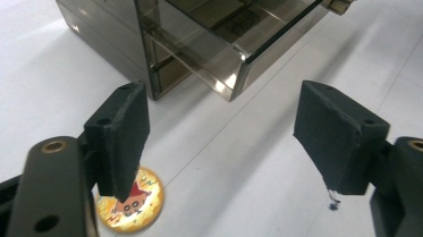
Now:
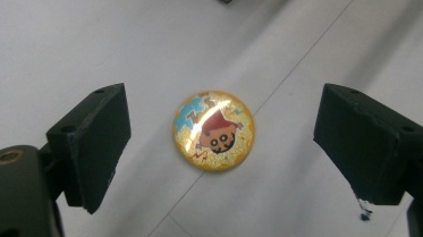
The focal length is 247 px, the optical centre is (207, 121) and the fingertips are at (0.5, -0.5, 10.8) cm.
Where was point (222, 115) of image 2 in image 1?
[137, 185]
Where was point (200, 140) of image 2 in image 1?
[116, 205]
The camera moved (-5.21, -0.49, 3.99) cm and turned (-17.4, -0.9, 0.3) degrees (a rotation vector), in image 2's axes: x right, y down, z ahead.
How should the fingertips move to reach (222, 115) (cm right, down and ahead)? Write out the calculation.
In image 1: (137, 185)
Lens distortion: small
Without the rotation = (137, 185) rotated by (17.4, 0.9, -0.3) degrees = (143, 109)
Shift in x = 143 - 222 = -79 px
Pixels from centre = 143 - 207 = -64 px
Depth = (focal length * move right - pixels from centre * move ahead) / shift = (247 * (-5.21) - (-64) * 3.99) / (-79) = (-1286.87 - (-255.36)) / (-79) = -1031.51 / (-79) = 13.1 cm
Right of the camera = (x - centre x) * depth / focal length = (222 - 207) * 13.1 / 247 = 0.8 cm
Down from the camera = (y - centre y) * depth / focal length = (115 - 121) * 13.1 / 247 = -0.3 cm
From the fingertips = (right, down, depth) - fingertips = (0.8, -0.3, 13.1) - (0.5, -0.5, 10.8) = (0.3, 0.2, 2.3) cm
Would closing now pinch that exact spot? no
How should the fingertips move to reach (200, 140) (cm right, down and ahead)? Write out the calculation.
In image 1: (116, 205)
Lens distortion: small
Without the rotation = (116, 205) rotated by (17.4, 0.9, -0.3) degrees = (125, 127)
Shift in x = 125 - 200 = -75 px
Pixels from centre = 125 - 207 = -82 px
Depth = (focal length * move right - pixels from centre * move ahead) / shift = (247 * (-5.21) - (-82) * 3.99) / (-75) = (-1286.87 - (-327.18)) / (-75) = -959.69 / (-75) = 12.8 cm
Right of the camera = (x - centre x) * depth / focal length = (200 - 207) * 12.8 / 247 = -0.4 cm
Down from the camera = (y - centre y) * depth / focal length = (140 - 121) * 12.8 / 247 = 1.0 cm
From the fingertips = (right, down, depth) - fingertips = (-0.4, 1.0, 12.8) - (0.5, -0.5, 10.8) = (-0.9, 1.5, 2.0) cm
Would closing now pinch that exact spot? no
